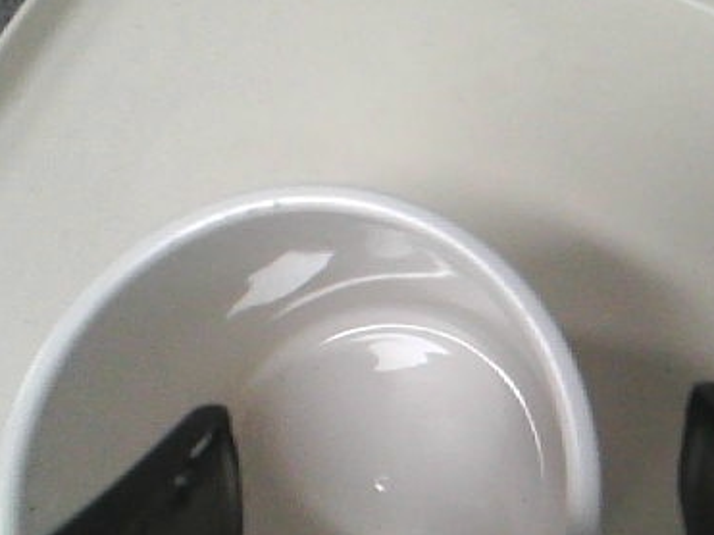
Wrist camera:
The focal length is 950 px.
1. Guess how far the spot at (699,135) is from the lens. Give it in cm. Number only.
23.5
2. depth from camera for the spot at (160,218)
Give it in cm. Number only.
26.3
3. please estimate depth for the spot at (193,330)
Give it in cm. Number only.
19.5
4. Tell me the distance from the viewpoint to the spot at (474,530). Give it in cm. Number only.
22.6
